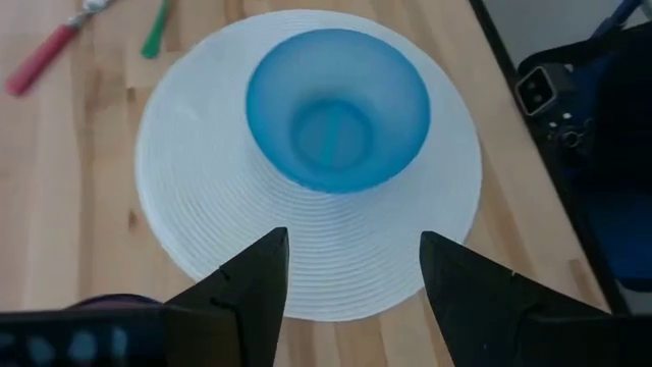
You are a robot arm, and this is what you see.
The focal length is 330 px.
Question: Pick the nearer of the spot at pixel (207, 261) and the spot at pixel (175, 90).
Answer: the spot at pixel (207, 261)

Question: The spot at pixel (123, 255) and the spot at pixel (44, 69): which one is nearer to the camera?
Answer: the spot at pixel (123, 255)

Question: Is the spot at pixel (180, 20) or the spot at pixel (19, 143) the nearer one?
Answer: the spot at pixel (19, 143)

